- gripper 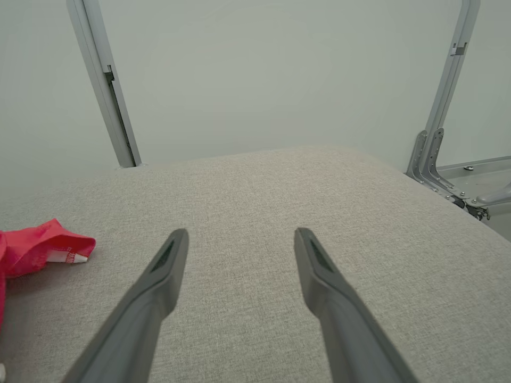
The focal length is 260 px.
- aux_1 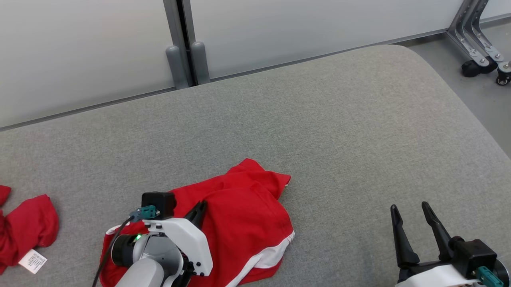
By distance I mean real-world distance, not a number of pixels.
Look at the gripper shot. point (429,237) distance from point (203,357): 24 cm
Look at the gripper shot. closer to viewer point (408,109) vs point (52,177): point (52,177)
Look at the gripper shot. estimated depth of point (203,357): 16 cm
